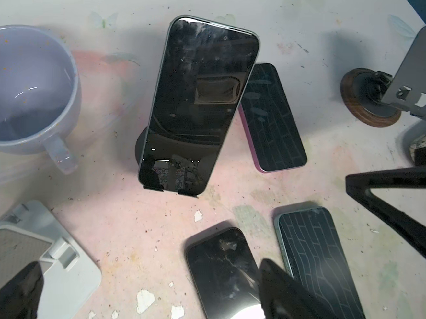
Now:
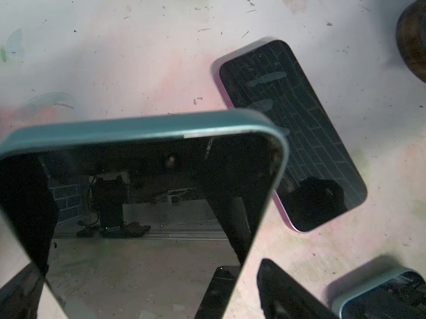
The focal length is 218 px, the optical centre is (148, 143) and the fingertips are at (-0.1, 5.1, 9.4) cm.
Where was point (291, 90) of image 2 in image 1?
[273, 92]
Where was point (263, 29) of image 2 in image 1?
[262, 57]
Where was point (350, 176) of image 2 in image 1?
[299, 150]
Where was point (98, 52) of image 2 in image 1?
[161, 40]
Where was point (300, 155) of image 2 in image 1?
[272, 129]
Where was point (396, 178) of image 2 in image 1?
[326, 161]
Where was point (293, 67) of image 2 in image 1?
[276, 81]
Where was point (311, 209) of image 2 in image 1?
[273, 161]
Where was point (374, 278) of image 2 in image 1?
[302, 210]
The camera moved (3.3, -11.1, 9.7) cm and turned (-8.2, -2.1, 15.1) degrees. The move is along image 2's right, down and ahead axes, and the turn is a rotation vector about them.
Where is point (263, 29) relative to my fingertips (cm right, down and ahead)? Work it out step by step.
In image 1: (262, 57)
Lens distortion: small
Corrected for the turn = (262, 57) rotated by (8.2, 2.1, -15.1) degrees = (249, -15)
Disparity in y = -15 − 29 = -44 px
Pixels from centre = -15 − 143 = -158 px
Depth = (focal length × move down − pixels from centre × move ahead) / disparity = (218 × (-11.1) − (-158) × 9.7) / (-44) = (-2419.8 − (-1532.6)) / (-44) = -887.2 / (-44) = 20.2 cm
Right of the camera ≈ 10.6 cm
Down from the camera ≈ -9.9 cm
Offset = (right, down, depth) − fingertips = (10.6, -9.9, 20.2) − (-0.1, 5.1, 9.4) = (10.7, -15.0, 10.8) cm
Between the fingers? no
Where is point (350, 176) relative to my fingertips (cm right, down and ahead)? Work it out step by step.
In image 1: (299, 150)
Lens distortion: small
Corrected for the turn = (299, 150) rotated by (8.2, 2.1, -15.1) degrees = (306, 76)
Disparity in y = 76 − 176 = -100 px
Pixels from centre = 76 − 143 = -67 px
Depth = (focal length × move down − pixels from centre × move ahead) / disparity = (218 × (-11.1) − (-67) × 9.7) / (-100) = (-2419.8 − (-649.9)) / (-100) = -1769.9 / (-100) = 17.7 cm
Right of the camera ≈ 16.4 cm
Down from the camera ≈ 2.4 cm
Offset = (right, down, depth) − fingertips = (16.4, 2.4, 17.7) − (-0.1, 5.1, 9.4) = (16.5, -2.7, 8.3) cm
Between the fingers? no
